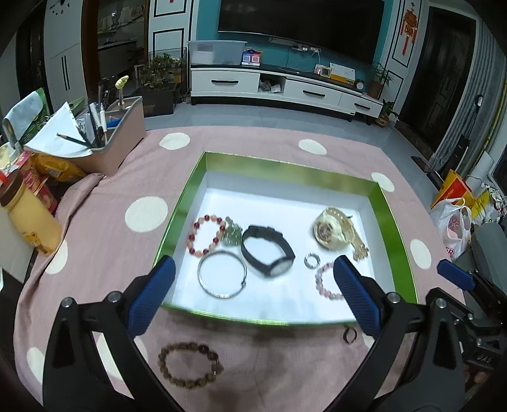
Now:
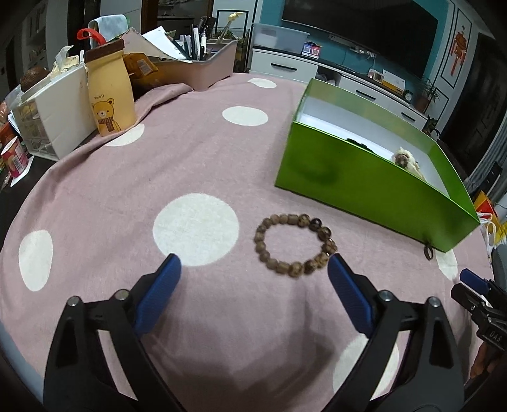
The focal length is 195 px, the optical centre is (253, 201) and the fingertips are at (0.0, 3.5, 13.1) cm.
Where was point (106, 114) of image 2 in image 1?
[36, 243]
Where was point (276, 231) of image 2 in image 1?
[174, 355]
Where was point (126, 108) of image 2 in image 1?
[49, 230]
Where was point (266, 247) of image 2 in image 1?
[167, 369]
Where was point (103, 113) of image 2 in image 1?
[33, 243]
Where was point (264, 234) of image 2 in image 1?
[165, 359]
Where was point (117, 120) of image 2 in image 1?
[46, 245]
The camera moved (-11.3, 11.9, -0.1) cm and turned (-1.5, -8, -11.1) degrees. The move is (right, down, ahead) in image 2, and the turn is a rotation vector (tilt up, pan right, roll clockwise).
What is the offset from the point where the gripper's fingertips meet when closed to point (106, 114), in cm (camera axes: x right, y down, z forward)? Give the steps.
In image 1: (36, 243)
Lens distortion: too large to triangulate
Depth by eye: about 19.4 cm
Right of the camera: about -20.4 cm
Down from the camera: about -12.1 cm
From the fingertips = (right, down, depth) - fingertips = (-20.4, -12.1, 19.4) - (0.0, 3.5, 13.1) = (-20.4, -15.6, 6.3) cm
If I closed now, would that point be between the fingertips? no
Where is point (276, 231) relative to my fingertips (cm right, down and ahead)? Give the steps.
In image 1: (174, 355)
Lens distortion: too large to triangulate
Depth by eye: about 16.3 cm
Right of the camera = (x - centre x) * depth / focal length = (276 - 253) * 16.3 / 195 = 1.9 cm
Down from the camera = (y - centre y) * depth / focal length = (231 - 201) * 16.3 / 195 = 2.5 cm
From the fingertips = (right, down, depth) - fingertips = (1.9, 2.5, 16.3) - (0.0, 3.5, 13.1) = (1.9, -1.0, 3.2) cm
If I closed now, would that point be between the fingertips? no
